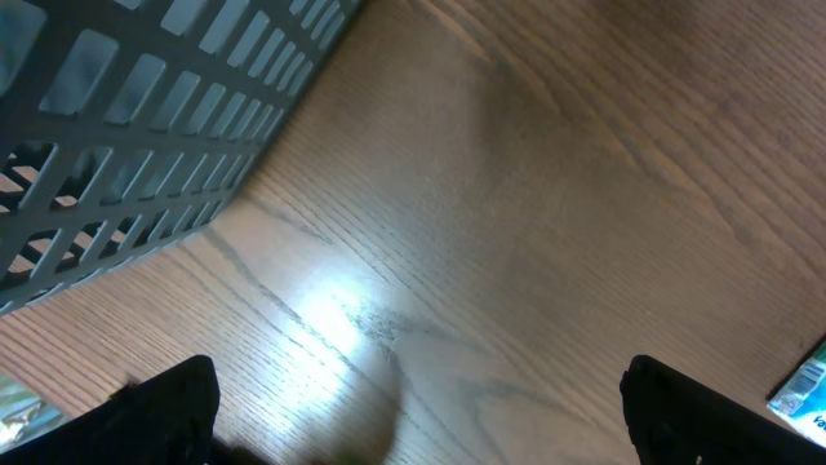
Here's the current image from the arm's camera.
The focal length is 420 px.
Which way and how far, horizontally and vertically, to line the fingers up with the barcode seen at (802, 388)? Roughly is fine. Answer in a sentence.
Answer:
In the wrist camera view, aligning the jaws with the barcode seen at (802, 388) takes a move of 28 cm to the right and 16 cm down.
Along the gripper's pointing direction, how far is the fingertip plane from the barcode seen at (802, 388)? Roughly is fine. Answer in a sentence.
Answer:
Along the gripper's pointing direction, the barcode seen at (802, 388) lies ahead of the fingertips by 15 cm.
